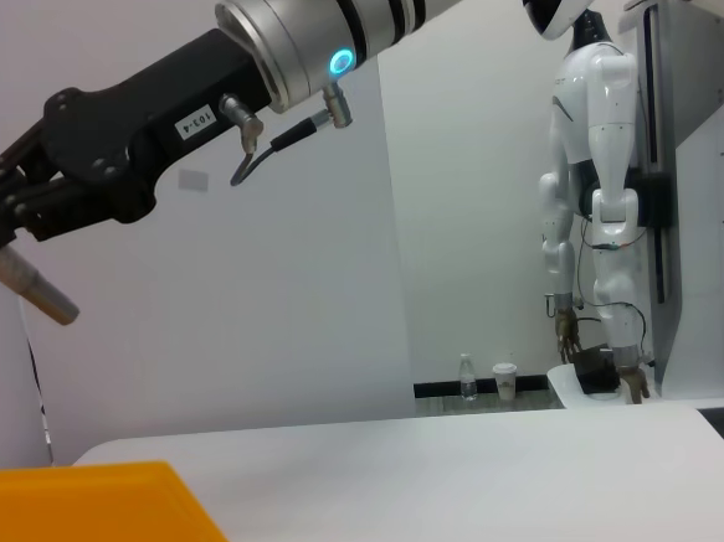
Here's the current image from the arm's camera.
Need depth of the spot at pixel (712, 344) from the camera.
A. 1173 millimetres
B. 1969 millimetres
B.
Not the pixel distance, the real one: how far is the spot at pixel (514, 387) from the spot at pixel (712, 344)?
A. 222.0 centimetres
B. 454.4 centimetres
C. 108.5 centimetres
C.
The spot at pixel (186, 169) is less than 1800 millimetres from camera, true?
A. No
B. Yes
B.
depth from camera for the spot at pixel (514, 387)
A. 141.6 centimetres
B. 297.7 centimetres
B.
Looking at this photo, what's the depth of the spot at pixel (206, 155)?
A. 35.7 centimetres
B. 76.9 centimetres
B.
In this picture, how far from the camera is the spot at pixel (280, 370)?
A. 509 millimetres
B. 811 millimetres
B.
